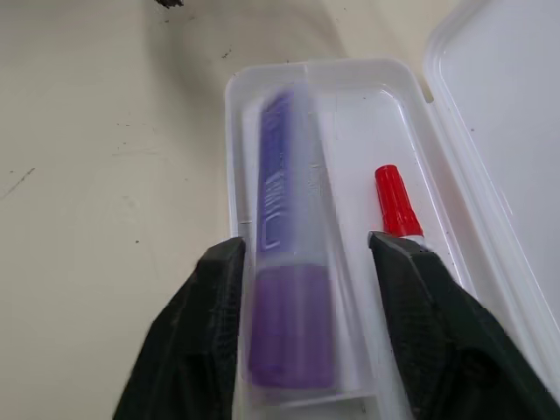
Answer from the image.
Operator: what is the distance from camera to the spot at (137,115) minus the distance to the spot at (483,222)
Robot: It's 3.0 centimeters farther away.
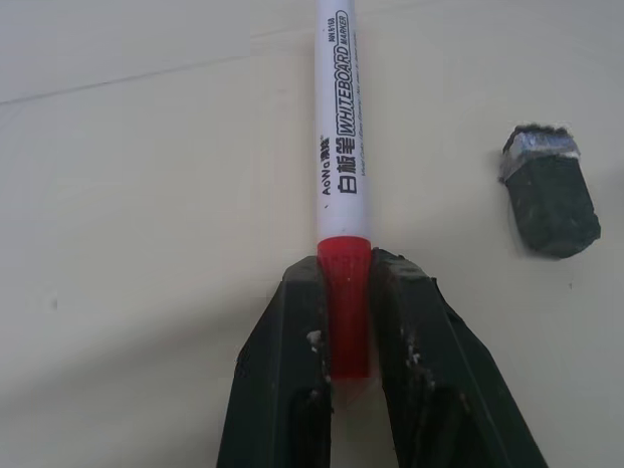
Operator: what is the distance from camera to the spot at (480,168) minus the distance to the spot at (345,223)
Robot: It's 2.6 centimeters farther away.
